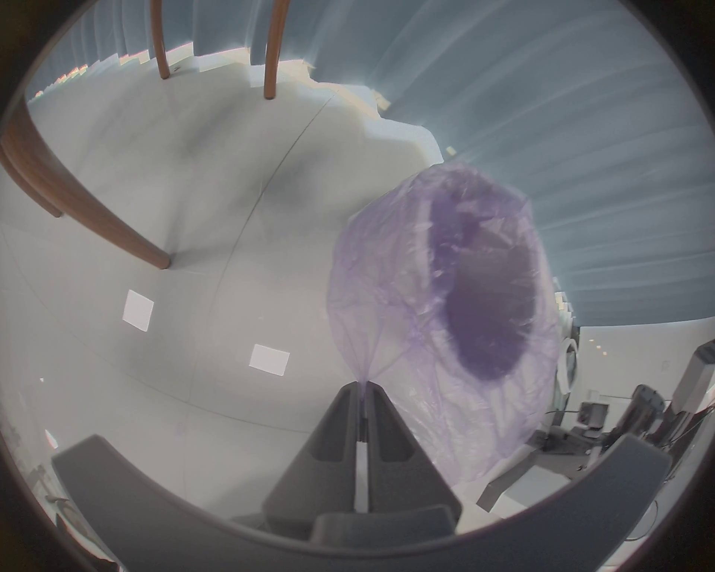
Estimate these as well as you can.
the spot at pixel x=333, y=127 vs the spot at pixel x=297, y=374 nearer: The spot at pixel x=297, y=374.
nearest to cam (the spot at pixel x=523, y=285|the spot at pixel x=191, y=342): The spot at pixel x=523, y=285.
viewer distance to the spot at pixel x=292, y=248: 31.8 centimetres.
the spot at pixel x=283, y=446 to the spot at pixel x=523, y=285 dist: 43.5 centimetres.
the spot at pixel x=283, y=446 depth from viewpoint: 26.0 centimetres.
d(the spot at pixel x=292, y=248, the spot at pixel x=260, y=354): 18.2 centimetres.
